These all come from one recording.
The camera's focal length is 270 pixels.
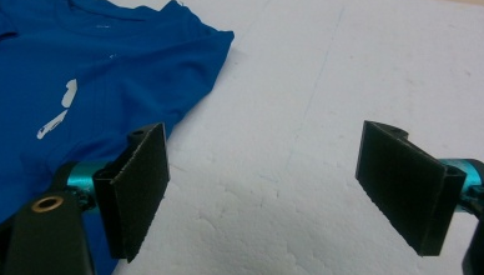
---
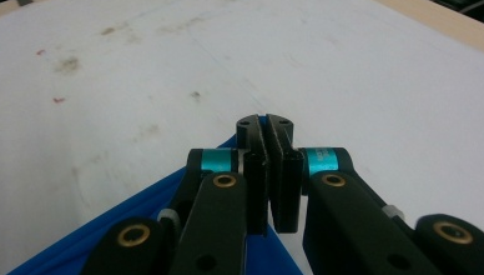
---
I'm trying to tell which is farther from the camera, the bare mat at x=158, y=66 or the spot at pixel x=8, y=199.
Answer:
the bare mat at x=158, y=66
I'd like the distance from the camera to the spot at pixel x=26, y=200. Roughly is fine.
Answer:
approx. 199 mm
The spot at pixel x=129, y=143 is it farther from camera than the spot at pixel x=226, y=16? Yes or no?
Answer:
no
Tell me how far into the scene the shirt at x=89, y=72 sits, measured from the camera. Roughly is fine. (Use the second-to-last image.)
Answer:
approx. 205 mm
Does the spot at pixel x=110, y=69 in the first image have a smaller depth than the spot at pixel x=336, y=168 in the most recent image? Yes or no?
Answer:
no
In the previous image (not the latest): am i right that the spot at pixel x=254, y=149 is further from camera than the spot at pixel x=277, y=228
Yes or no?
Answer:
yes
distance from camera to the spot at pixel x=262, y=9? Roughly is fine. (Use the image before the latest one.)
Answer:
approx. 263 mm
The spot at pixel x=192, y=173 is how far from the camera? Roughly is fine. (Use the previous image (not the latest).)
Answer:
approx. 153 mm
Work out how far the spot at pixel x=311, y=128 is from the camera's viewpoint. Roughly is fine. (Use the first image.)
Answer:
approx. 172 mm
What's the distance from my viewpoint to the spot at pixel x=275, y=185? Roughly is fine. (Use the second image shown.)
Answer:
approx. 91 mm
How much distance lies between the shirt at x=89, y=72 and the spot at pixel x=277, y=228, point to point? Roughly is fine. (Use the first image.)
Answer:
approx. 179 mm
